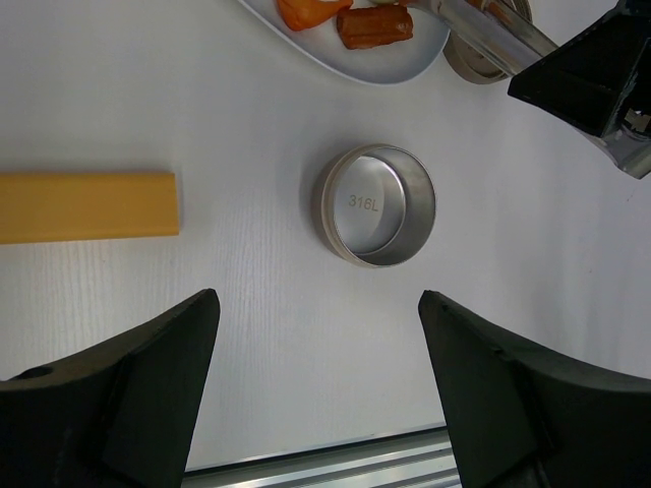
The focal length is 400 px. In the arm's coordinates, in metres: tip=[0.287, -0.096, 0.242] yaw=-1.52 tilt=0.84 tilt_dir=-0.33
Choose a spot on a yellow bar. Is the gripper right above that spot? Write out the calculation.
Yellow bar: at (46, 207)
Going straight down, the gripper lands at: (226, 244)
Gap right in the image ≈ -0.133 m
Gap up in the image ≈ 0.033 m
Image right, in the arm's axes = (cos(yaw), sin(yaw)) = (cos(-1.52), sin(-1.52)) = (0.051, -0.999)
Image up, in the arm's axes = (-sin(yaw), cos(yaw)) = (0.999, 0.051)
Move = gap right * image right + gap up * image up = -0.133 * (0.051, -0.999) + 0.033 * (0.999, 0.051) = (0.026, 0.135) m
Goal = tip + move = (0.287, -0.096) + (0.026, 0.135) = (0.313, 0.039) m
Length of the move = sqrt(0.026^2 + 0.135^2) = 0.137 m
Lined up (within 0.02 m)? 0.137 >= 0.02, so no
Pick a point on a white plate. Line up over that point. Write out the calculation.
White plate: at (397, 63)
Going straight down, the gripper lands at: (226, 244)
Gap right in the image ≈ 0.162 m
Gap up in the image ≈ 0.176 m
Image right, in the arm's axes = (cos(yaw), sin(yaw)) = (cos(-1.52), sin(-1.52)) = (0.051, -0.999)
Image up, in the arm's axes = (-sin(yaw), cos(yaw)) = (0.999, 0.051)
Move = gap right * image right + gap up * image up = 0.162 * (0.051, -0.999) + 0.176 * (0.999, 0.051) = (0.184, -0.153) m
Goal = tip + move = (0.287, -0.096) + (0.184, -0.153) = (0.471, -0.249) m
Length of the move = sqrt(0.184^2 + (-0.153)^2) = 0.239 m
Lined up before the move (within 0.02 m)? 0.239 >= 0.02, so no
